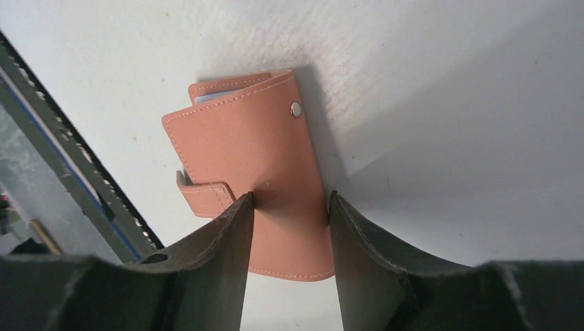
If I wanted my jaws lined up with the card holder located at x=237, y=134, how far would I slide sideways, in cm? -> Left by 2.4 cm
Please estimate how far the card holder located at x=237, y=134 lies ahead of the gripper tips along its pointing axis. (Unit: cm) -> 1.5 cm
